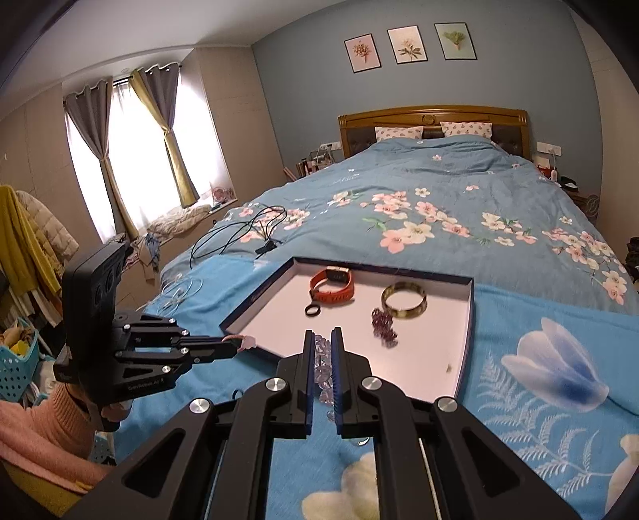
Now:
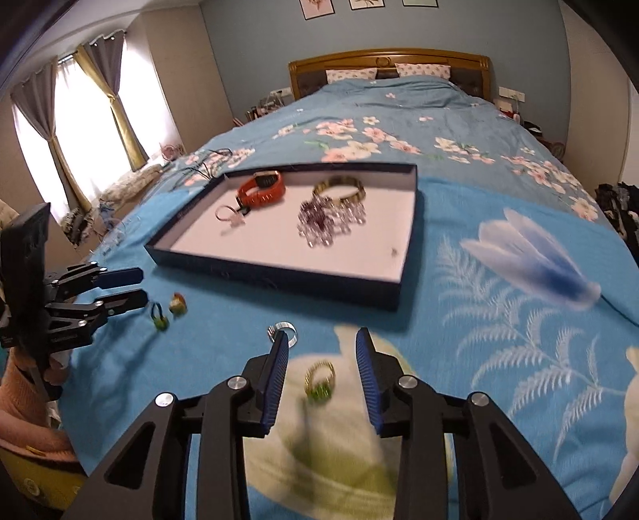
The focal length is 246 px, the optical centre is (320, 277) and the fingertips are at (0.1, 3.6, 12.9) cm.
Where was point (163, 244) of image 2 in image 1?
[236, 327]
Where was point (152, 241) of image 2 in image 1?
[226, 322]
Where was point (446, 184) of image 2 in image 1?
[496, 293]
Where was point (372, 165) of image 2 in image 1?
[434, 275]
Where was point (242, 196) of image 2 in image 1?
[315, 291]
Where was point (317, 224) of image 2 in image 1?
[386, 336]
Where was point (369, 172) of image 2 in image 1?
[431, 281]
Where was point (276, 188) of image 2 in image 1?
[348, 289]
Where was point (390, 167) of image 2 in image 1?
[450, 278]
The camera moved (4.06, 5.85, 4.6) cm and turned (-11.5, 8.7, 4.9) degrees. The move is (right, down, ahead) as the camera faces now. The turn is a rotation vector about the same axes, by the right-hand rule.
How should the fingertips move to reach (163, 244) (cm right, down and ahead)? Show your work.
Match in image 1: (236, 327)
Lens distortion: too large to triangulate
Estimated depth ≈ 27.6 cm
Right of the camera ≈ -20.9 cm
Down from the camera ≈ -4.3 cm
Offset = (right, down, depth) - fingertips = (-20.9, -4.3, 27.6) - (0.1, 3.6, 12.9) = (-21.0, -7.9, 14.7) cm
Between the fingers? no
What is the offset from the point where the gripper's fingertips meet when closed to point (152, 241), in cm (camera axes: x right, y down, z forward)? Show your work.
Match in image 1: (226, 322)
Lens distortion: too large to triangulate
Estimated depth ≈ 26.0 cm
Right of the camera ≈ -21.6 cm
Down from the camera ≈ -4.6 cm
Offset = (right, down, depth) - fingertips = (-21.6, -4.6, 26.0) - (0.1, 3.6, 12.9) = (-21.7, -8.2, 13.1) cm
Between the fingers? no
